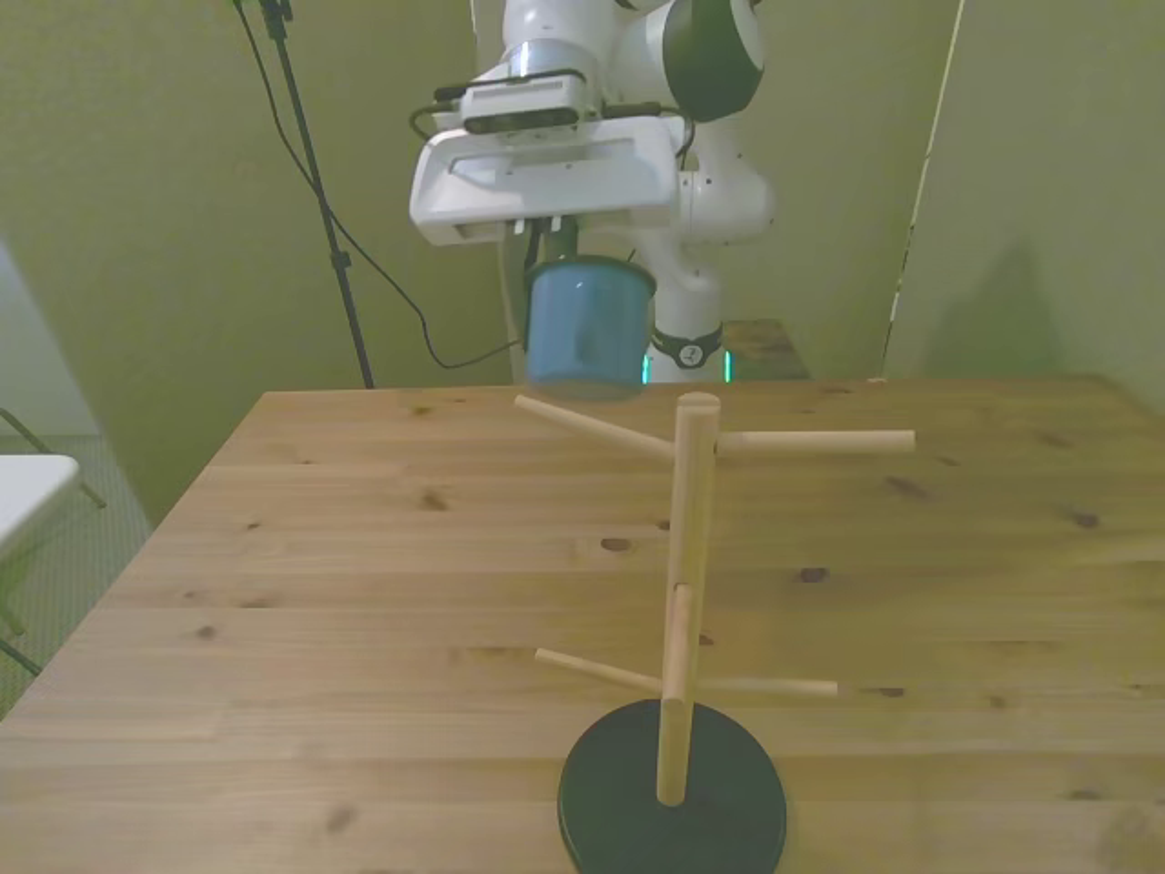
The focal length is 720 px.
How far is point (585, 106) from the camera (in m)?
0.521
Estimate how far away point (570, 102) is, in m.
0.517
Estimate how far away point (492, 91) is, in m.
0.522
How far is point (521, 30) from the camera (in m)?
0.529
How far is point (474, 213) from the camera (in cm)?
54.1
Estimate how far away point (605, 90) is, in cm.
53.5
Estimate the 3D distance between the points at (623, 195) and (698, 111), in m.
0.148
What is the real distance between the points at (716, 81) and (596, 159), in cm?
13.2
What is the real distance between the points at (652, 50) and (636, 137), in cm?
10.9
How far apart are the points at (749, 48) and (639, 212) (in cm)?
16.9
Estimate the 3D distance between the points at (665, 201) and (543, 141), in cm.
10.5
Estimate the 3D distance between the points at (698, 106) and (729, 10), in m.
0.069
